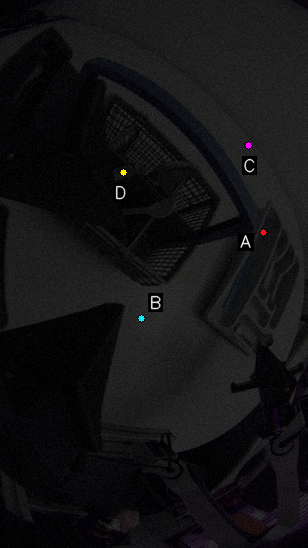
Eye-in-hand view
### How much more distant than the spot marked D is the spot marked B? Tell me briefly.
13.9 centimetres more distance.

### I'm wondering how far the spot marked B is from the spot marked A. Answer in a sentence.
They're about 41.5 centimetres apart.

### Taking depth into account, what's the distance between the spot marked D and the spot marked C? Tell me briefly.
52.7 centimetres

